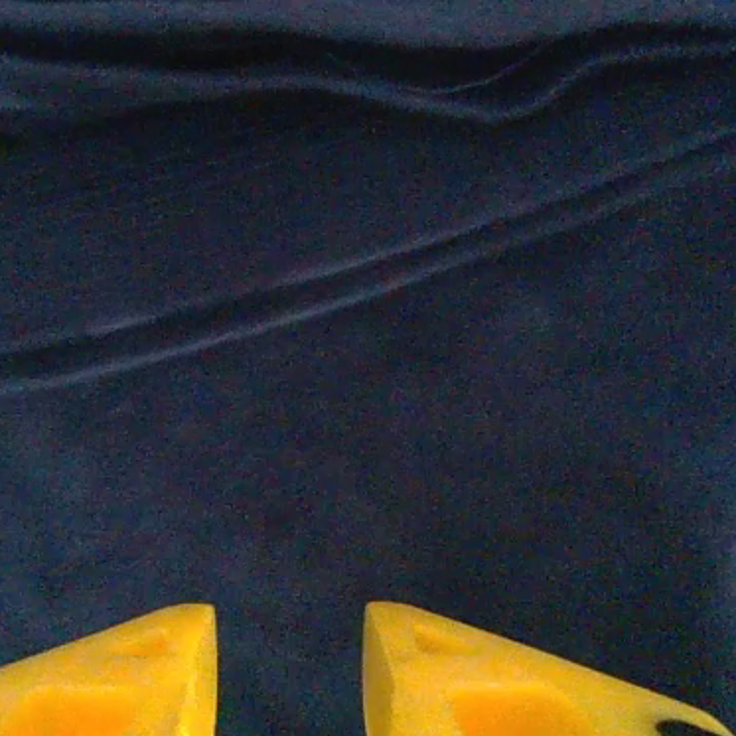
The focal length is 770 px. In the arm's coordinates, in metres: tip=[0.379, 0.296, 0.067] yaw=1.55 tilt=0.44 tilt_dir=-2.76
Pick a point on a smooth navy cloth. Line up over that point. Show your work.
Smooth navy cloth: pixel (243, 377)
Where the gripper would land: (330, 547)
Offset right in the picture ≈ -0.014 m
Offset up in the picture ≈ 0.029 m
Picture right, in the arm's axes = (cos(yaw), sin(yaw)) = (cos(1.55), sin(1.55)) = (0.021, 1.000)
Picture up, in the arm's axes = (-sin(yaw), cos(yaw)) = (-1.000, 0.021)
Move = offset right × picture right + offset up × picture up = -0.014 × (0.021, 1.000) + 0.029 × (-1.000, 0.021) = (-0.029, -0.013) m
Target = tip + move = (0.379, 0.296) + (-0.029, -0.013) = (0.350, 0.283) m
Length of the move = √((-0.029)² + (-0.013)²) = 0.032 m
Lined up before moving (within 0.02 m)? 0.032 ≥ 0.02, so no
